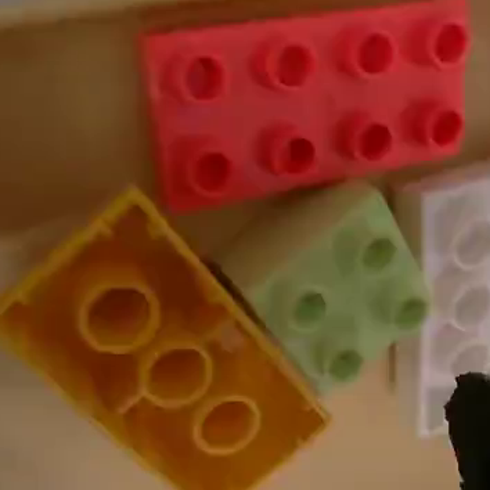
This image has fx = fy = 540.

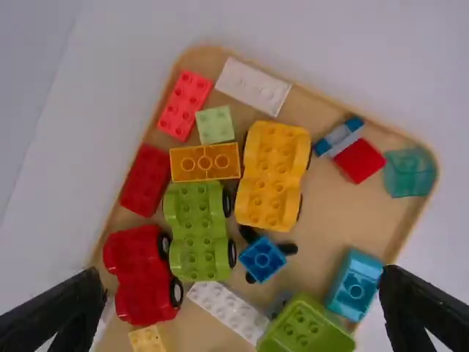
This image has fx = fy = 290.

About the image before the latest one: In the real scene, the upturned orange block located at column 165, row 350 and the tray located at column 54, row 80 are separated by 5.2 centimeters, point to point.
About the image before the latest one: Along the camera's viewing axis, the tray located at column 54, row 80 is 9.7 centimeters out.
